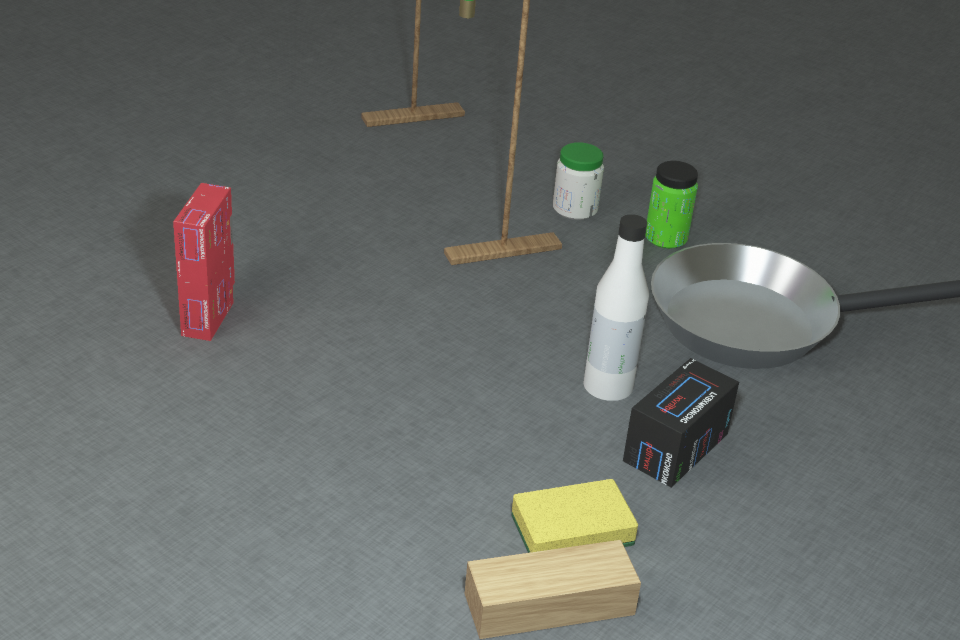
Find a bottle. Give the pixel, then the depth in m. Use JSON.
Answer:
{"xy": [619, 316], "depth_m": 1.596}

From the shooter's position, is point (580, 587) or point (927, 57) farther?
point (927, 57)

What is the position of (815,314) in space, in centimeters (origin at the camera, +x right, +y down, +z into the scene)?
(43.3, -0.7, 181.7)

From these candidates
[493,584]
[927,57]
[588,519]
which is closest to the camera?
[493,584]

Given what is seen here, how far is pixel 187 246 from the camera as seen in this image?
1.632 m

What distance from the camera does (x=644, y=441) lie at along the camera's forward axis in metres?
1.545

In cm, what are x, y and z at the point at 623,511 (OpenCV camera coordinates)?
(15.0, 20.0, 147.1)

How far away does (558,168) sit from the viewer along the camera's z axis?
1965 millimetres

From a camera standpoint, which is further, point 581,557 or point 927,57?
point 927,57

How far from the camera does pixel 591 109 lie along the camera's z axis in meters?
2.271

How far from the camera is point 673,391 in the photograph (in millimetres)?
1562

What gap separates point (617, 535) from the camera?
4.776ft

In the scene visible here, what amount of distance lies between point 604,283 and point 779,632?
0.434m

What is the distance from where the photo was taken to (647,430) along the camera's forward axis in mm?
1534

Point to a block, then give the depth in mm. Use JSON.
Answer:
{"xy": [551, 588], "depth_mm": 1352}

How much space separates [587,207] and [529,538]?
665 millimetres

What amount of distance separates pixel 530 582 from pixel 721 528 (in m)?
0.258

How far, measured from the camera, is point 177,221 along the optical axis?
5.298ft

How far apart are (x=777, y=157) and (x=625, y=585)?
1017 millimetres
